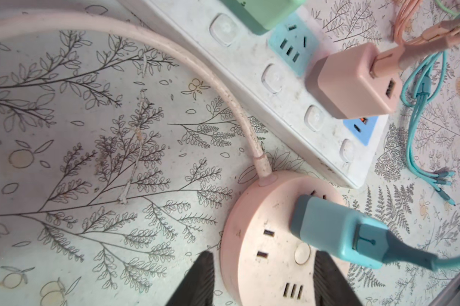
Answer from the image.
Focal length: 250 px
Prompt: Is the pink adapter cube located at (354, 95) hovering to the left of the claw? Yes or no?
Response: no

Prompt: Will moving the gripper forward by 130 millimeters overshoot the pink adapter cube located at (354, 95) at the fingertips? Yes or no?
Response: yes

